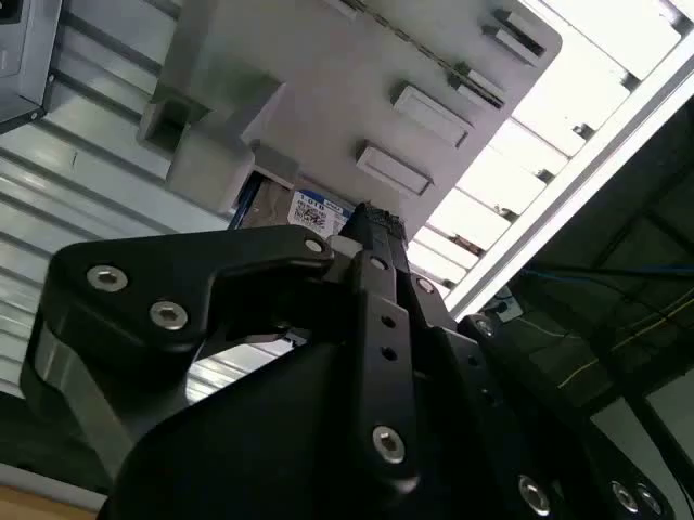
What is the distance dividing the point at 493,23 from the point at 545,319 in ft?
4.440

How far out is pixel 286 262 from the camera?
10.2cm

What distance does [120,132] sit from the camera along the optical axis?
0.313 metres

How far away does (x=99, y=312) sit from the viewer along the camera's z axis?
0.066 metres

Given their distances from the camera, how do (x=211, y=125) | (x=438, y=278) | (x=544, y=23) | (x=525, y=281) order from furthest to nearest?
(x=525, y=281)
(x=438, y=278)
(x=544, y=23)
(x=211, y=125)

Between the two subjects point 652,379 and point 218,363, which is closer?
point 218,363

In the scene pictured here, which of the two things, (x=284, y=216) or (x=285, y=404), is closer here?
(x=285, y=404)

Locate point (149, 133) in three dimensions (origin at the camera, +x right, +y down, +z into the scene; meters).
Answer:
(-0.124, -0.079, 0.271)

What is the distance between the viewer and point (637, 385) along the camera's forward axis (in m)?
1.266

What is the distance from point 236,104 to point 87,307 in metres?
0.257

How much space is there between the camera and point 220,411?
0.214 ft

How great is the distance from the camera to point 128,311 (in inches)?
2.68

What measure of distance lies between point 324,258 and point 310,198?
0.622 feet

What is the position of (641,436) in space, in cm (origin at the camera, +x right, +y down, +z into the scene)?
(94.6, 56.9, 135.7)

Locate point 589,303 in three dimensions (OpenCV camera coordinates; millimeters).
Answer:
(776, 146, 1356)

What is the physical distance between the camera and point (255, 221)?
0.781 feet

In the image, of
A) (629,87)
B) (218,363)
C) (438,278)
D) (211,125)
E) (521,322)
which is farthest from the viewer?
(521,322)

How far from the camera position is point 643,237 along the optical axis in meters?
1.227

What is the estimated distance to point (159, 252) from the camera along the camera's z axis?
8.3 cm

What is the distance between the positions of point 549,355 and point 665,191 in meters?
0.673

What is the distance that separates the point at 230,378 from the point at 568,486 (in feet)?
1.359

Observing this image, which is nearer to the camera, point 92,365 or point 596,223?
point 92,365

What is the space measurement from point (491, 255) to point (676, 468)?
3.426 ft
